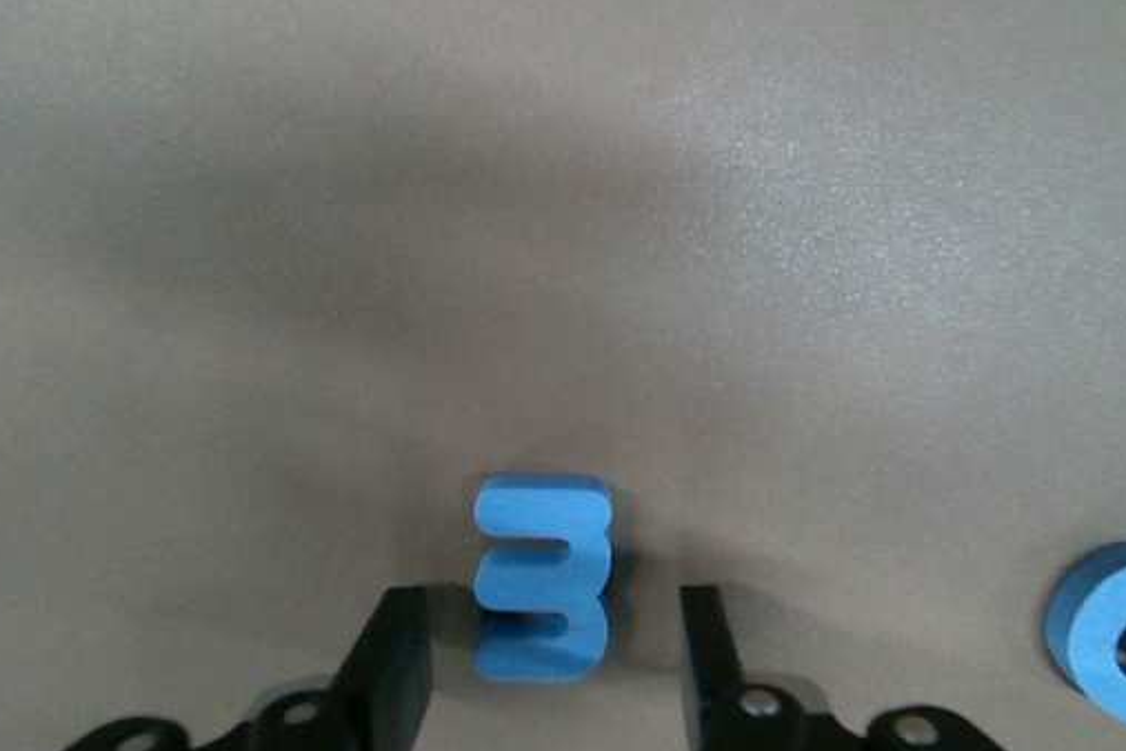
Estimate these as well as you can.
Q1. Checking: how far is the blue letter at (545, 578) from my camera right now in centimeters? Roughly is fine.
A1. 15

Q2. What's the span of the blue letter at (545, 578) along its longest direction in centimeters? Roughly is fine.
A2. 4

